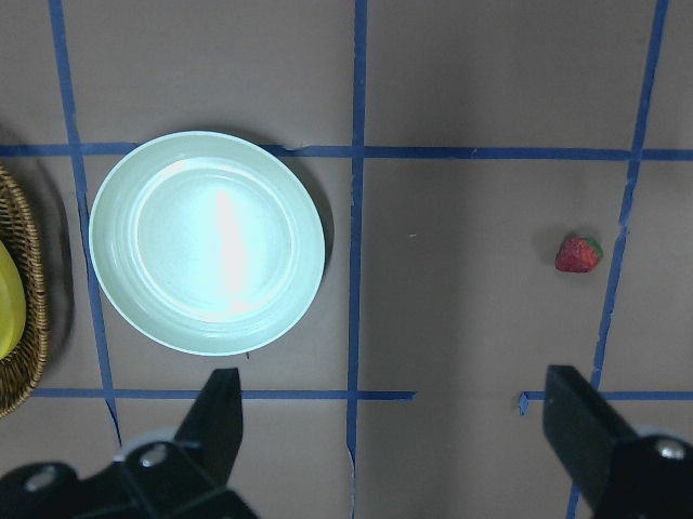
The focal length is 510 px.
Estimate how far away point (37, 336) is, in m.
0.44
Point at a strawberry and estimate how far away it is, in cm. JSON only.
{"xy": [580, 253], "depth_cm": 43.1}
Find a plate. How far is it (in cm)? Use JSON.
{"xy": [208, 240], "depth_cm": 44.7}
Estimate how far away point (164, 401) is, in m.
0.50
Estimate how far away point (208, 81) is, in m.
0.41
